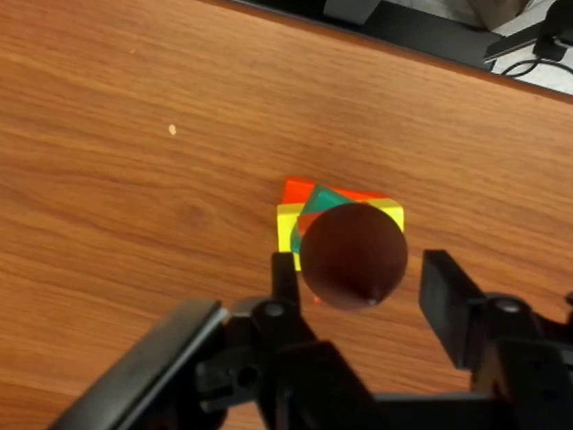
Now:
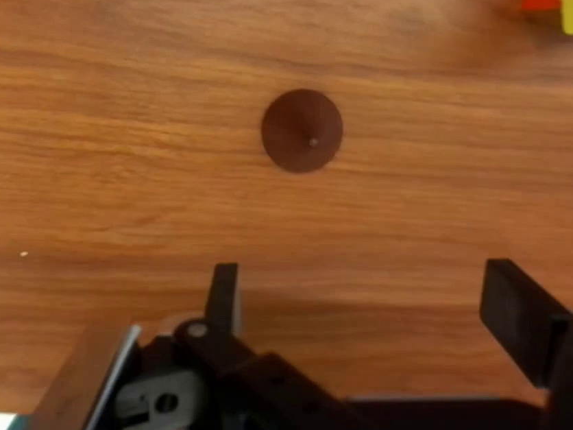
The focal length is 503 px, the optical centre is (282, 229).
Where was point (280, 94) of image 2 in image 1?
[90, 248]
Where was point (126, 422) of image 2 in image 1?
on the gripper
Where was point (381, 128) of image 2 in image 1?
[165, 287]
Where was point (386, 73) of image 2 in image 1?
[172, 248]
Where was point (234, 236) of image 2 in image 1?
[41, 346]
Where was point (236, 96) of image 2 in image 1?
[56, 243]
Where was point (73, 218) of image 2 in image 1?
out of view
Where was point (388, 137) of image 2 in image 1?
[170, 295]
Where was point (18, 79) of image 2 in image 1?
out of view
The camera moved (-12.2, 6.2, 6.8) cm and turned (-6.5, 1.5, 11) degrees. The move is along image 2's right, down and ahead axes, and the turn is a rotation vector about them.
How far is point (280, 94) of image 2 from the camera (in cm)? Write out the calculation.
In image 1: (90, 248)
Lens distortion: small
Corrected for the turn = (90, 248) rotated by (6.5, -1.5, -11) degrees = (77, 229)
Parallax in x = 77 − 280 = -203 px
Pixels from centre = 77 − 282 = -205 px
Depth = (focal length × move right − pixels from centre × move ahead) ÷ parallax = (503 × (-12.2) − (-205) × 6.8) ÷ (-203) = (-6136.6 − (-1394)) ÷ (-203) = -4742.6 ÷ (-203) = 23.4 cm
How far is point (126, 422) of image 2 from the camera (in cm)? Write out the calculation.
In image 1: it moves with the camera, so can't triangulate
Depth ≈ 11.0 cm
